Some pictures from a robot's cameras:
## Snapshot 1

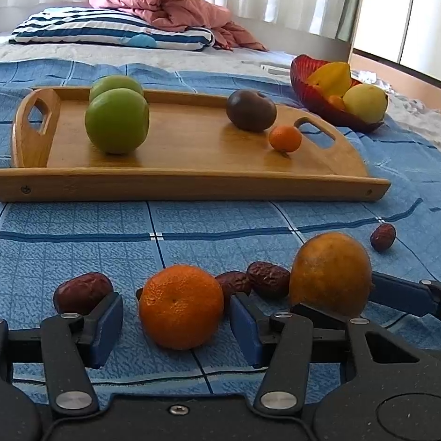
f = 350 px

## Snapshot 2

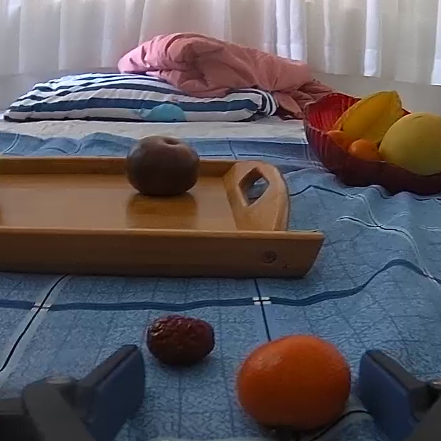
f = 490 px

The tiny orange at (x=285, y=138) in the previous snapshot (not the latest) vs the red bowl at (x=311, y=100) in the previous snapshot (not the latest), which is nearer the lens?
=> tiny orange
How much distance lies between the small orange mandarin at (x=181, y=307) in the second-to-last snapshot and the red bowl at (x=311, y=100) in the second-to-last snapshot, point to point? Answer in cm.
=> 53.7
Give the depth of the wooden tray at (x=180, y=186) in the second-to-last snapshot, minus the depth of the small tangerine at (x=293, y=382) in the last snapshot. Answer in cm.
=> 12.9
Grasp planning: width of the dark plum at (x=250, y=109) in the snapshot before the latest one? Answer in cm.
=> 6.4
